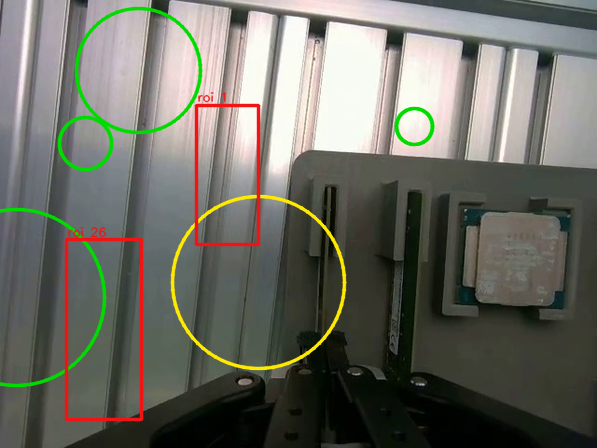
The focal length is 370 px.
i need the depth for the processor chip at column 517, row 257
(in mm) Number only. 170
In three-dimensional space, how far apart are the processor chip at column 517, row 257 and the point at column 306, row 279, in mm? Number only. 99
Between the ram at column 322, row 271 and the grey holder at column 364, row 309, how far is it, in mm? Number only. 32
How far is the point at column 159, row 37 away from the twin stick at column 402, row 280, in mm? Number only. 171
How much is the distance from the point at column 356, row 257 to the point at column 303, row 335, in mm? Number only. 50
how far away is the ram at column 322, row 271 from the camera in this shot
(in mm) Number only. 169
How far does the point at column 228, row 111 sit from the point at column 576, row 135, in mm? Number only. 182
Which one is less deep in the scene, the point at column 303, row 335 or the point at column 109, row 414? point at column 303, row 335
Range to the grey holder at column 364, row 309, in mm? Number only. 181
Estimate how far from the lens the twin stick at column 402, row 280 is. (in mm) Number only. 167
